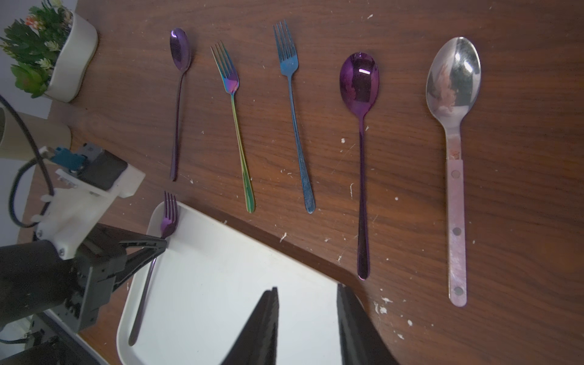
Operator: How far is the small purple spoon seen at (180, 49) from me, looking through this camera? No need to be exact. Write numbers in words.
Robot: thirty-two centimetres
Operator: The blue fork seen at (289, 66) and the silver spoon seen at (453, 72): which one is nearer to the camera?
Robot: the silver spoon
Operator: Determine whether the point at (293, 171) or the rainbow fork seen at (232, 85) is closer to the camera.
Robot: the point at (293, 171)
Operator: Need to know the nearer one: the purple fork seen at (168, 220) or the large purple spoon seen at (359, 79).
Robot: the large purple spoon
